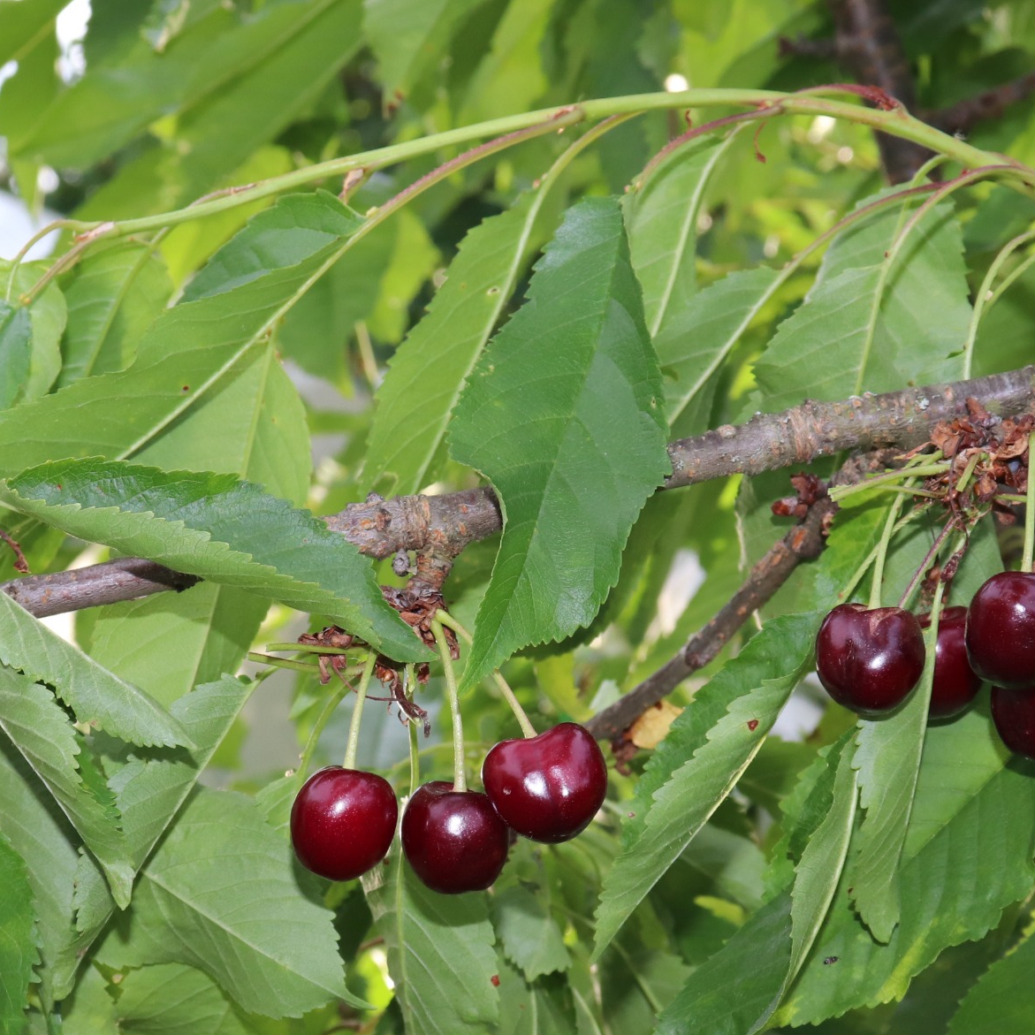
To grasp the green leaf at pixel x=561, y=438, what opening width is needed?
The green leaf at pixel x=561, y=438: about 0.043 metres.
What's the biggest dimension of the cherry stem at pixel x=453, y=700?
Somewhere around 0.039 metres.
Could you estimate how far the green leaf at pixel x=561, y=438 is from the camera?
It's 0.435 metres away.
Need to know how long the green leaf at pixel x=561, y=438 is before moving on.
Best guess, 0.091 metres.
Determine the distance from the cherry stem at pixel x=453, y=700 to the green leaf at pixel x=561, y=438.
Roughly 0.060 metres.
